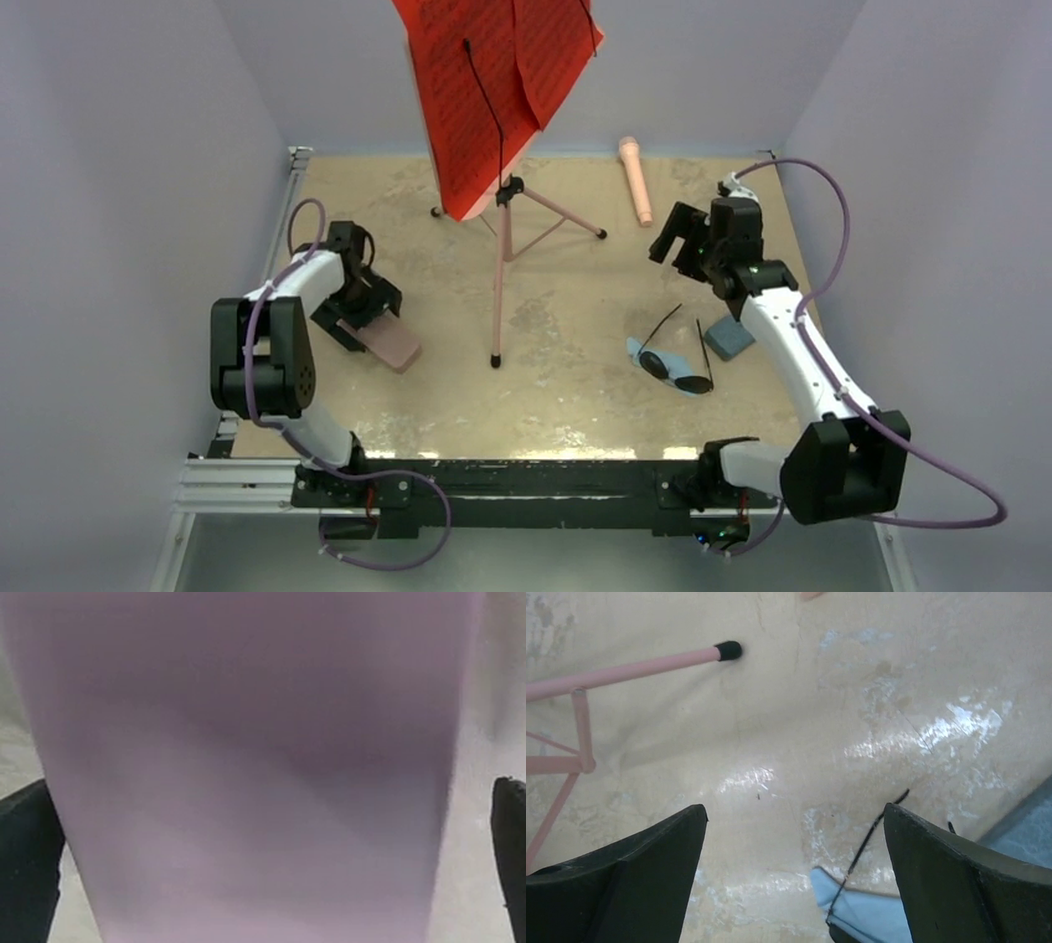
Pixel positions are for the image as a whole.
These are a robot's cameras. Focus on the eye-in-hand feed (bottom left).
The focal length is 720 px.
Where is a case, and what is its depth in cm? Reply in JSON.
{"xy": [251, 734], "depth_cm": 10.9}
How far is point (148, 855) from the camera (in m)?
0.13
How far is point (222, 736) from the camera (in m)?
0.11
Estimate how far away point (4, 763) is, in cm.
15.6
